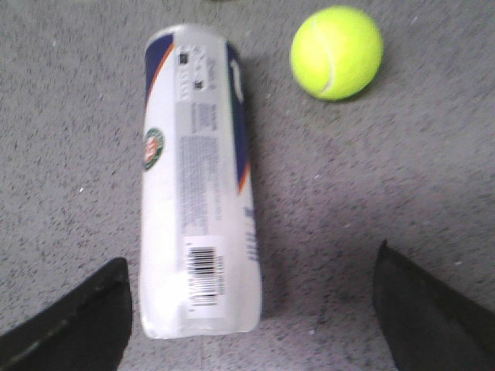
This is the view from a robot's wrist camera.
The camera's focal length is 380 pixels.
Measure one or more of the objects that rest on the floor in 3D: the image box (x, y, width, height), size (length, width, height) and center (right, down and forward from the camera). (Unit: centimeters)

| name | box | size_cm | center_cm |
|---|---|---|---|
| yellow tennis ball | [291, 5, 92, 95] | [6.3, 5.0, 6.3] | [6.5, -9.1, 28.7] |

